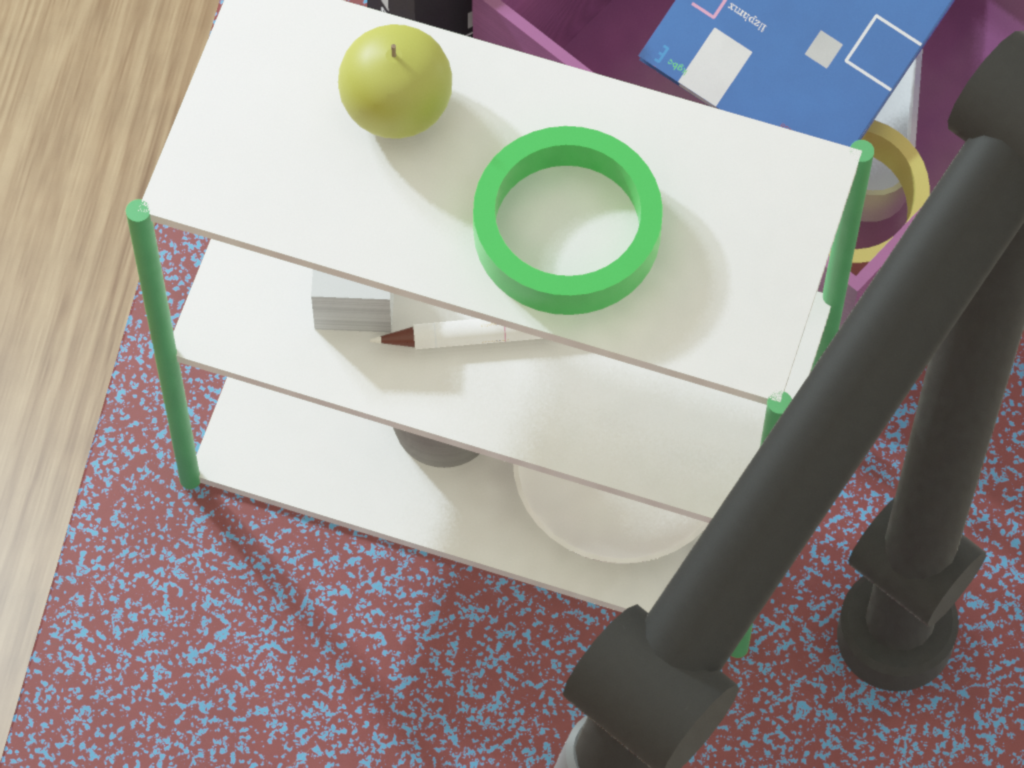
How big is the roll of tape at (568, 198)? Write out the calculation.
Physical size ≈ 10.2 cm
Edge pixels: (568, 126), (568, 314)
Size in pixels = 314 - 126 = 188 px
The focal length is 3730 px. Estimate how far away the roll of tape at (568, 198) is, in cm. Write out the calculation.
Distance from the camera = focal length × physical size / size in pixels = 3730 × 10.2 / 188 = 202.4 cm
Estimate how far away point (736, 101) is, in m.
2.282
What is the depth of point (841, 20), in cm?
228.2
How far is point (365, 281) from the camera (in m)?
1.951
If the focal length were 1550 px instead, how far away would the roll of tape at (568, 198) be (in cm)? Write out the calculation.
Distance from the camera = focal length × physical size / size in pixels = 1550 × 10.2 / 188 = 84.1 cm
